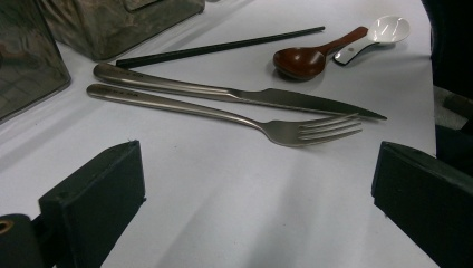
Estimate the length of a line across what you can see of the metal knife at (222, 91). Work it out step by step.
Physical span: about 22.9 cm
Endpoints: (93, 72), (381, 115)
Span in pixels = sqrt((381 - 93)^2 + (115 - 72)^2) = 291 px
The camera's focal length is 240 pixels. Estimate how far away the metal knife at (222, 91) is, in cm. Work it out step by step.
Depth = focal length * physical span / span in pixels = 240 * 22.9 / 291 = 18.9 cm
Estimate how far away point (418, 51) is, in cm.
29.4
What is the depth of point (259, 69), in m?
0.22
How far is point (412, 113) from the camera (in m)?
0.21
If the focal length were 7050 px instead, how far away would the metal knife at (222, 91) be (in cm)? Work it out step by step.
Depth = focal length * physical span / span in pixels = 7050 * 22.9 / 291 = 554.8 cm
